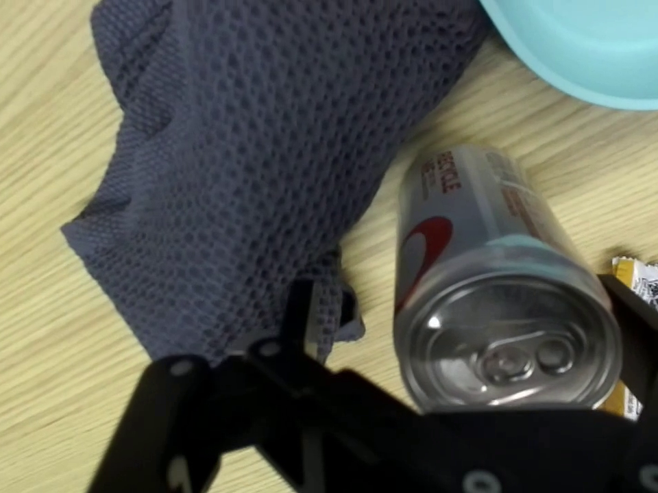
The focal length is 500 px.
the upright silver can at (482, 212) or pixel (598, 471) farther away ... the upright silver can at (482, 212)
pixel (26, 52) depth (from camera) ... 8 inches
the dark grey cloth at (242, 150) range from camera ... 6 inches
viewer distance to pixel (312, 275) ... 8 inches
pixel (358, 179) observed depth ... 7 inches
pixel (97, 250) distance from lens ... 8 inches
camera range to pixel (153, 218) ... 7 inches
